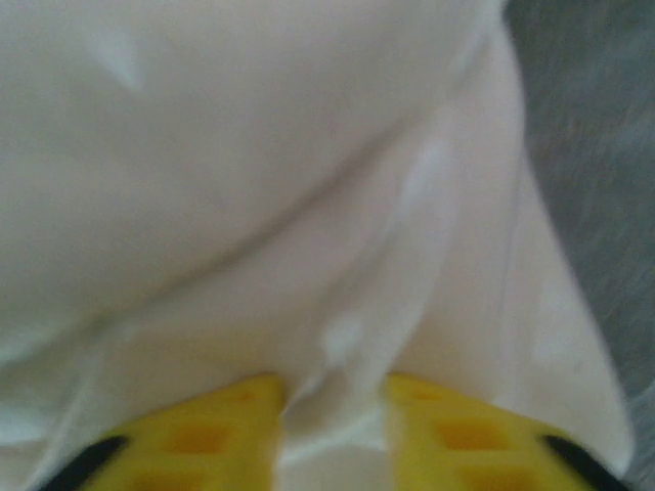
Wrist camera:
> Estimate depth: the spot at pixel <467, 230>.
About 10 cm
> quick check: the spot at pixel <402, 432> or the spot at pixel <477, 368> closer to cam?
The spot at pixel <402, 432>
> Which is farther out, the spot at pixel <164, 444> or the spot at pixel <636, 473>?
The spot at pixel <636, 473>
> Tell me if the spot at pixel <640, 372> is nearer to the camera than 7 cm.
No
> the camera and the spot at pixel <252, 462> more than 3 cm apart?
Yes
